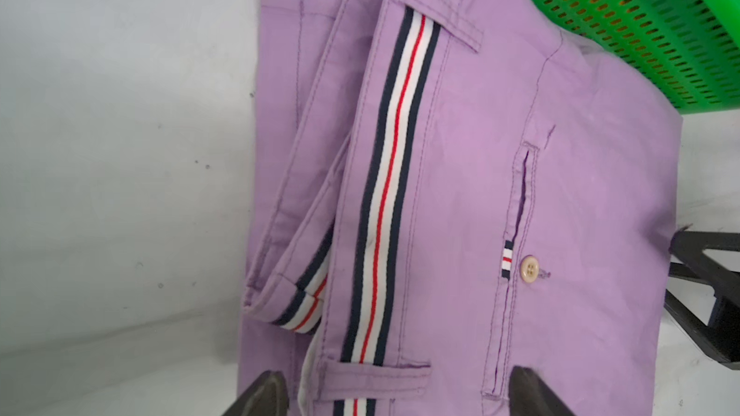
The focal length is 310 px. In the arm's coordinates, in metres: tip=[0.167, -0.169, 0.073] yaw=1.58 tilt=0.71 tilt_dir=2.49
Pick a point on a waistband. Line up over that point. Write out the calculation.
Waistband: pixel (385, 194)
Going straight down, the gripper lands at: (332, 335)
Error right in the image ≈ 0.024 m
Error up in the image ≈ 0.057 m
Image right, in the arm's axes = (cos(yaw), sin(yaw)) = (cos(1.58), sin(1.58)) = (-0.009, 1.000)
Image up, in the arm's axes = (-sin(yaw), cos(yaw)) = (-1.000, -0.009)
Move = error right × image right + error up × image up = 0.024 × (-0.009, 1.000) + 0.057 × (-1.000, -0.009) = (-0.057, 0.023) m
New position = tip + move = (0.167, -0.169) + (-0.057, 0.023) = (0.110, -0.146) m
Distance to move = √((-0.057)² + 0.023²) = 0.061 m
Already lined up (within 0.02 m)? 0.061 ≥ 0.02, so no
